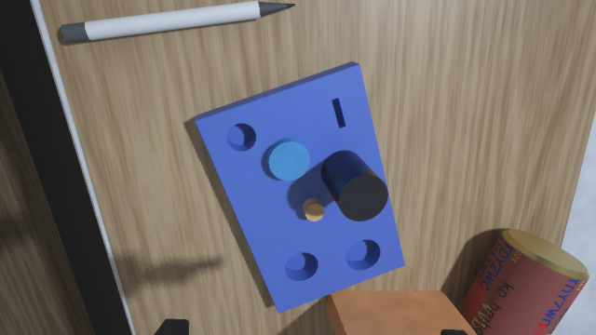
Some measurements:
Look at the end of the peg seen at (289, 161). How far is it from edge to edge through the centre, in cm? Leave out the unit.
3.1
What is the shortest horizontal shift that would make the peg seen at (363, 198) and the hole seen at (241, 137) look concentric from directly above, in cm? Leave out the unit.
8.3
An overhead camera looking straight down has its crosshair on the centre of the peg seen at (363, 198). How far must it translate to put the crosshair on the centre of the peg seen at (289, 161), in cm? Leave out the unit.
4.6
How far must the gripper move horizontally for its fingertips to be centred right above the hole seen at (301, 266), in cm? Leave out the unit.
8.0
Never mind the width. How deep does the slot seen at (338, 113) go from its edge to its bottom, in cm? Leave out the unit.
1.0
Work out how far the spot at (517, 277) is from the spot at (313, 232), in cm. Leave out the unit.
18.2
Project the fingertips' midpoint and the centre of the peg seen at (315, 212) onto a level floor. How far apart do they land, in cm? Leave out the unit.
3.7
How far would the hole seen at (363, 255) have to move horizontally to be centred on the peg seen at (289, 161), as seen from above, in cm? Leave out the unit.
11.7
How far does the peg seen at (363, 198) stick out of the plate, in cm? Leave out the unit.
4.9
